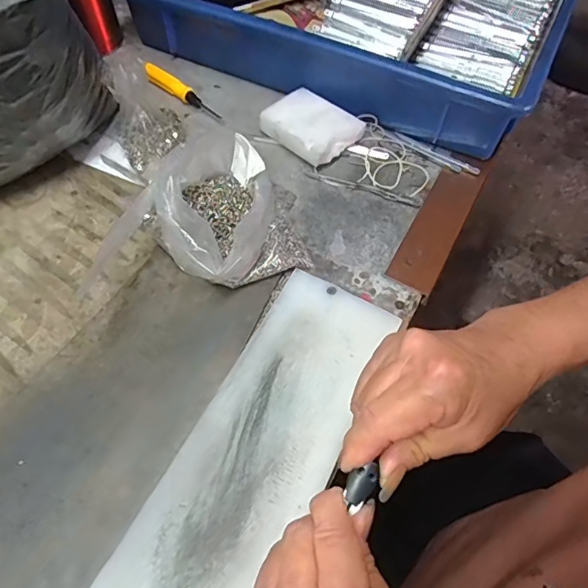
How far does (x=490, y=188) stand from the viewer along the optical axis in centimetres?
125.6

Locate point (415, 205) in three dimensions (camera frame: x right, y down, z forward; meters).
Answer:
(0.107, -0.078, 0.433)

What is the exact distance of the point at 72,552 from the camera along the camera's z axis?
29.5 centimetres

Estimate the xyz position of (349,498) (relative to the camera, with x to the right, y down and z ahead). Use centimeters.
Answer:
(2.7, 10.1, 24.1)

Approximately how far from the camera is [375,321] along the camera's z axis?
0.370 m

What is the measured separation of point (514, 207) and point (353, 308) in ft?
3.367

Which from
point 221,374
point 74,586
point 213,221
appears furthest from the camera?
point 213,221

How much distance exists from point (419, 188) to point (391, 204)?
0.113 ft

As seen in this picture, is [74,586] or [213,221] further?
[213,221]

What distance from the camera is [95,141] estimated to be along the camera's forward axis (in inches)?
18.39

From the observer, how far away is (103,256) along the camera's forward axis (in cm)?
40.4

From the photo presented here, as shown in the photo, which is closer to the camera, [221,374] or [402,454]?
[402,454]

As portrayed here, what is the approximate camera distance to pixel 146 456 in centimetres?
32.3

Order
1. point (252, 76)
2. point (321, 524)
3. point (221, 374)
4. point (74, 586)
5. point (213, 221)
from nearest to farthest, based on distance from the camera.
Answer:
point (321, 524) < point (74, 586) < point (221, 374) < point (213, 221) < point (252, 76)

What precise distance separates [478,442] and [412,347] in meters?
0.056

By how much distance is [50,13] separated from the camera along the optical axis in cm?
34.0

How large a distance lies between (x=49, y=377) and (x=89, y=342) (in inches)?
1.40

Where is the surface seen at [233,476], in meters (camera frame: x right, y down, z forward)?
(-0.038, 0.116, 0.312)

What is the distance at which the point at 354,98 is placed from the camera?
1.563ft

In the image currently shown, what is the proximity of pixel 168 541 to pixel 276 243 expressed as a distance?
223mm

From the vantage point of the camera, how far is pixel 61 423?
1.091ft

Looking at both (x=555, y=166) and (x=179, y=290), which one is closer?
(x=179, y=290)
